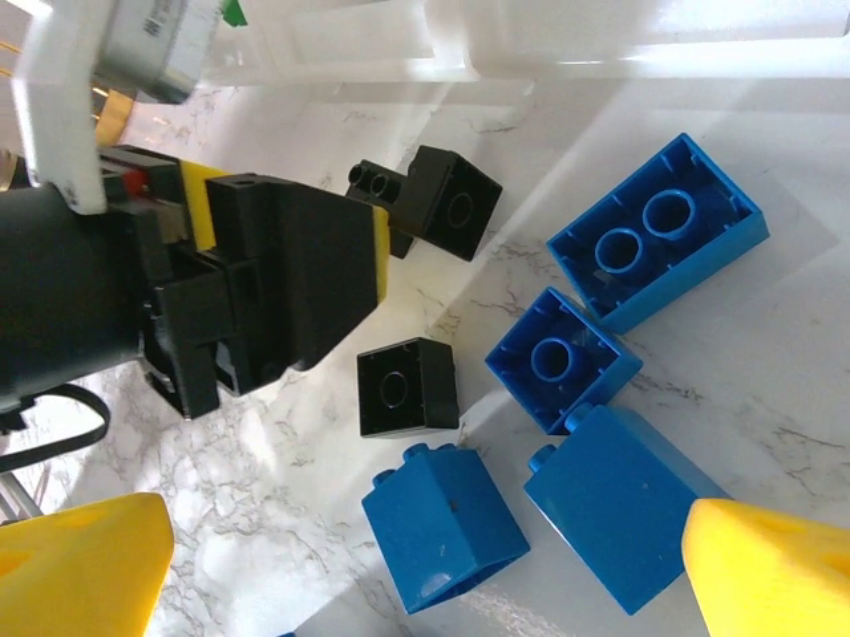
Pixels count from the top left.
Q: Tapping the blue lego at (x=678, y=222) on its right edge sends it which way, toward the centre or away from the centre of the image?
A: Toward the centre.
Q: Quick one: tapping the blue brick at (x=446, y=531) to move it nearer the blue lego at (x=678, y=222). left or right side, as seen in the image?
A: Left.
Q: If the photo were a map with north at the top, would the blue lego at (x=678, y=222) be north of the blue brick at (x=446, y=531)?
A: Yes.
